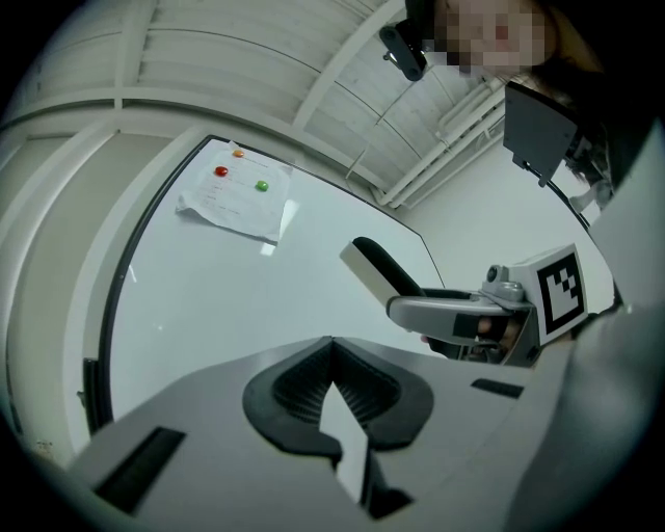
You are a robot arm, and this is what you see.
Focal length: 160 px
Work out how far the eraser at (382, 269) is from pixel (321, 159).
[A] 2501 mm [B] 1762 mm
B
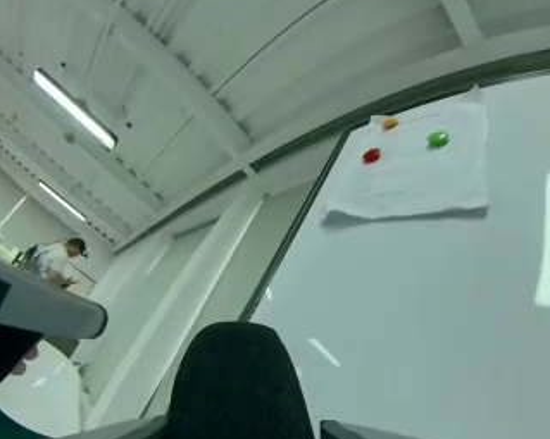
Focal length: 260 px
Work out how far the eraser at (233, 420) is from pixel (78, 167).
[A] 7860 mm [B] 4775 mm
B
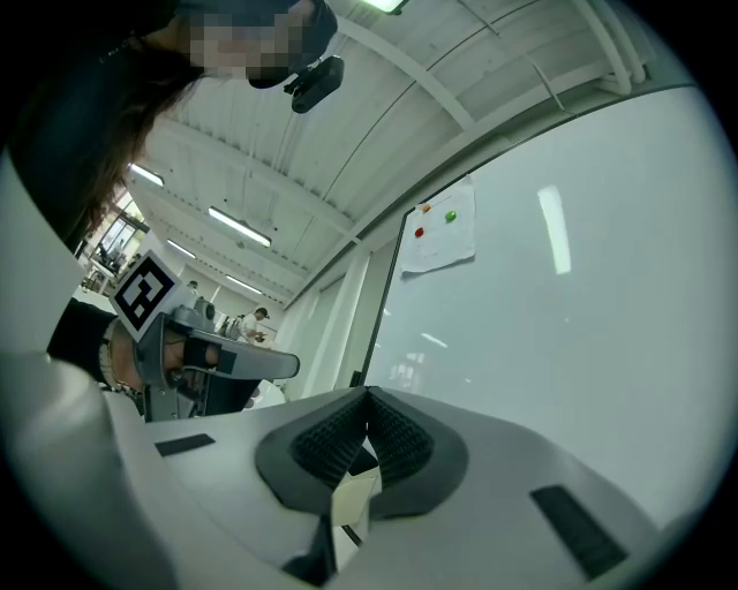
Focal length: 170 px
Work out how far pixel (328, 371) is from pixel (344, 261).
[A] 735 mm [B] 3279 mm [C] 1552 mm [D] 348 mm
C
